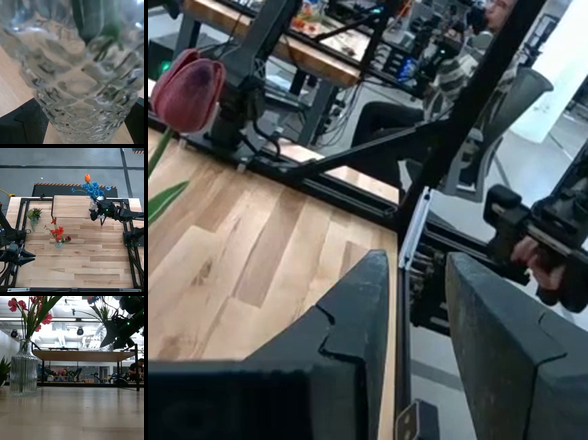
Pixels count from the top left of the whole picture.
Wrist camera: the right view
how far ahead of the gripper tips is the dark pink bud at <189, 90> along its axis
0.168 m.
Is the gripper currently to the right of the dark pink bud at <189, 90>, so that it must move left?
Yes.
